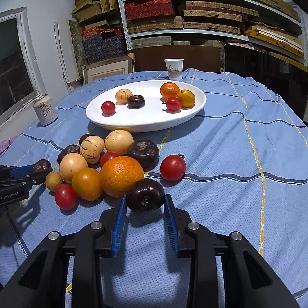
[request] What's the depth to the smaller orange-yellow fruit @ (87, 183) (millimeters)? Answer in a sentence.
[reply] Seen from the camera, the smaller orange-yellow fruit @ (87, 183) lies at a depth of 138 millimeters.
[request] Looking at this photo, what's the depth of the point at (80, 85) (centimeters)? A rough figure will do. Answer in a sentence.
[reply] The point at (80, 85) lies at roughly 146 centimeters from the camera.
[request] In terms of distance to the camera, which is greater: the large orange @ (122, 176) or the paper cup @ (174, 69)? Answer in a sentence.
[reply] Measured from the camera, the farther of the large orange @ (122, 176) and the paper cup @ (174, 69) is the paper cup.
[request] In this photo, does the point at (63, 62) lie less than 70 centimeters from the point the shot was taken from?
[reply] No.
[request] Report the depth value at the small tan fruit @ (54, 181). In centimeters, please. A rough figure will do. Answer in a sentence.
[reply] Relative to the camera, the small tan fruit @ (54, 181) sits at a depth of 16 centimeters.
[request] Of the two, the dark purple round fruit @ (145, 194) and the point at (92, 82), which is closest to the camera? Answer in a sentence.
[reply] Of the dark purple round fruit @ (145, 194) and the point at (92, 82), the camera is closer to the dark purple round fruit @ (145, 194).
